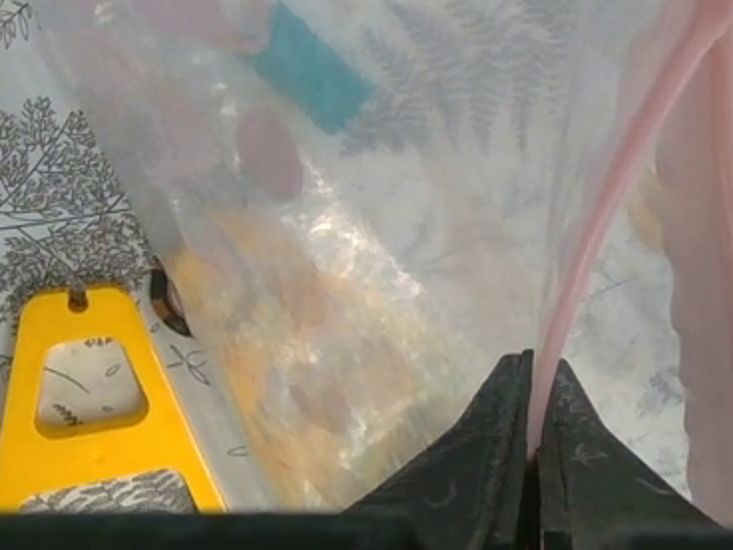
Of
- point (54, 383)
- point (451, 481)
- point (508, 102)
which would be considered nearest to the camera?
point (451, 481)

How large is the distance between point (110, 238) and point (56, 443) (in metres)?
0.08

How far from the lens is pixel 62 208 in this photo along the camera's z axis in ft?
1.11

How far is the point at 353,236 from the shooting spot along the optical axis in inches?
13.23

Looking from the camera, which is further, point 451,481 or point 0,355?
point 0,355

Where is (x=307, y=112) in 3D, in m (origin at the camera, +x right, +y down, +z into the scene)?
(-0.020, -0.061, 0.335)

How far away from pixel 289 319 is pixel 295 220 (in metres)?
0.04

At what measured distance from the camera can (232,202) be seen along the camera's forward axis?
0.34 m

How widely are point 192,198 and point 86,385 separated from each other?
0.08 m

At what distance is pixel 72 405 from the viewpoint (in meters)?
0.35

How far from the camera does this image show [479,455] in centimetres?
9.6

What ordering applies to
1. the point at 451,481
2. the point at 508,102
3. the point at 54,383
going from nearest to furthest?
the point at 451,481
the point at 508,102
the point at 54,383

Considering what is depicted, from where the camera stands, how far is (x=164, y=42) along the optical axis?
33.6 centimetres

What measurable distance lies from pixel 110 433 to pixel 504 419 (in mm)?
255

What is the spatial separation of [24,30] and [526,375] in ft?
0.87

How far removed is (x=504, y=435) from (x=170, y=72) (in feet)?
0.88

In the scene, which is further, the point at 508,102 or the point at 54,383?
the point at 54,383

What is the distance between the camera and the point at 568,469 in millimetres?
91

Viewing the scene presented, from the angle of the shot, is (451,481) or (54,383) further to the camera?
(54,383)

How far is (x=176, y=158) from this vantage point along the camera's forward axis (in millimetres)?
342

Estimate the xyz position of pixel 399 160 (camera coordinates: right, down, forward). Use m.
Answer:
(0.014, -0.043, 0.330)

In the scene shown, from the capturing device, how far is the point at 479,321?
12.81 inches

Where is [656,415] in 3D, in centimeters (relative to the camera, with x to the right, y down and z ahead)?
(13.0, 6.4, 36.9)
